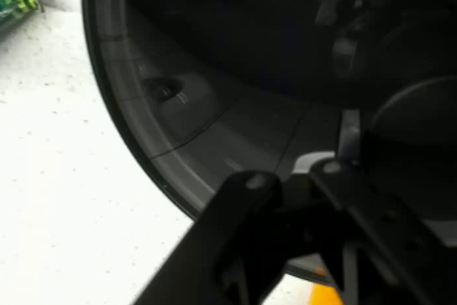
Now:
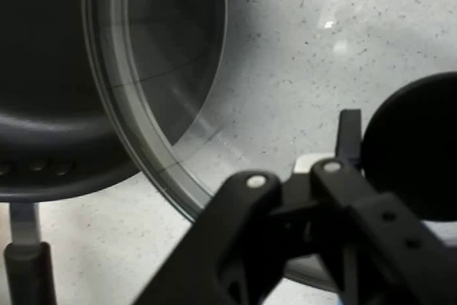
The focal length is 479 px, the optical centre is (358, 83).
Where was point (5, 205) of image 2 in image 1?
hidden
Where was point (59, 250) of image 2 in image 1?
out of view
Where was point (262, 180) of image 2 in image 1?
on the gripper
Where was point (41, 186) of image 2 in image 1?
out of view
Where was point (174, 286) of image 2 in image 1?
on the gripper
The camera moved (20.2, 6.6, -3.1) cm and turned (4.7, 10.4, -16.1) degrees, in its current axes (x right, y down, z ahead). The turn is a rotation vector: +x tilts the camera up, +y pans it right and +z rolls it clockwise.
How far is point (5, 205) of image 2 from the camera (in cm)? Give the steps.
In image 1: hidden, so can't triangulate
Depth ≈ 37.1 cm
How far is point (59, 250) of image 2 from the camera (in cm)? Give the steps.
In image 1: out of view, so can't triangulate
Depth ≈ 38.9 cm
